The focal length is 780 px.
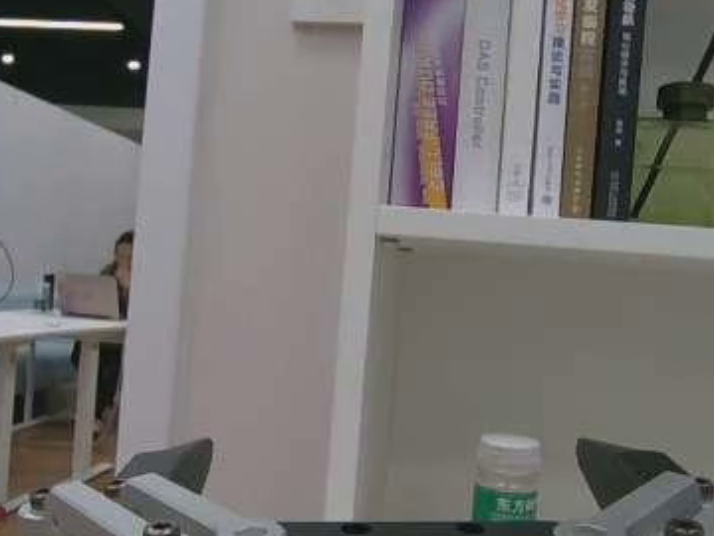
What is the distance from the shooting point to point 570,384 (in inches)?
27.39

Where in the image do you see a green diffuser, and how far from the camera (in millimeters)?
[691, 153], 567 millimeters

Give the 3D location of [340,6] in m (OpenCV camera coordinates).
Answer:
(-0.016, -0.246, 0.734)

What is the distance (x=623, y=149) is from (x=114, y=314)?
3.679m

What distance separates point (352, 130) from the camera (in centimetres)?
73.7

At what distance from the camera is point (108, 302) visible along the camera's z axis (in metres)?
3.985

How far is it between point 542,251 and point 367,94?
15.3 centimetres

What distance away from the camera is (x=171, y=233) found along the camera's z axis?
0.744 meters

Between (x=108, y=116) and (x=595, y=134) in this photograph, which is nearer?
(x=595, y=134)

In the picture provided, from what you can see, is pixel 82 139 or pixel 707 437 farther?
pixel 82 139

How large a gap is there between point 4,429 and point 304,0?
101.62 inches

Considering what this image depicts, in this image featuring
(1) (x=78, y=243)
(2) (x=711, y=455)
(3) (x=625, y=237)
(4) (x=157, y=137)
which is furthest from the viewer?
(1) (x=78, y=243)

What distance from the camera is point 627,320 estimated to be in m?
0.690

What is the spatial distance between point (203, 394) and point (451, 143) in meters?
0.369

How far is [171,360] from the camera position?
74.2 cm

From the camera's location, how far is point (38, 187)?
16.857 ft

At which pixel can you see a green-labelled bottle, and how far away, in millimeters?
[506, 479], 487 millimeters

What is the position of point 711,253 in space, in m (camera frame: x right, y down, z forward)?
(0.208, -0.009, 0.456)

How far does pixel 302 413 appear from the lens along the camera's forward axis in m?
0.737
